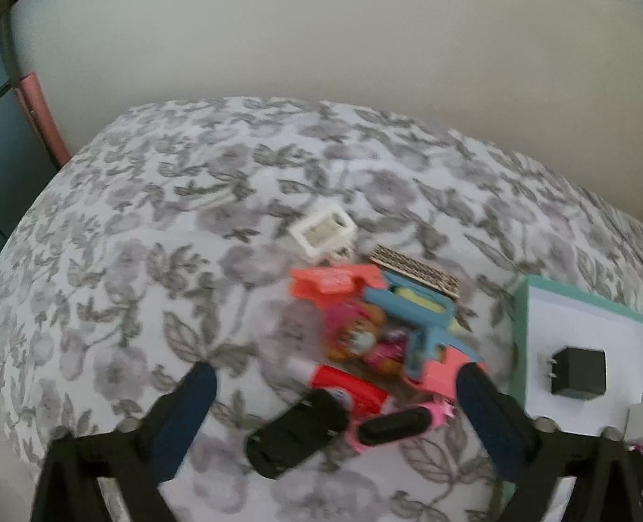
Input: pixel [308, 500] vs the floral cloth at [150, 243], which is further away
Output: floral cloth at [150, 243]
Input: How much distance separates the camera from the black block at [299, 433]? Use cm. Digits only.
Output: 14.9
Input: how far away is pixel [329, 141] from the camera in this shot
Use cm. Digits only.
Output: 35.9
Input: Distance between the black block at [299, 433] and pixel [232, 513] please
Use cm. Digits only.
Output: 9.0
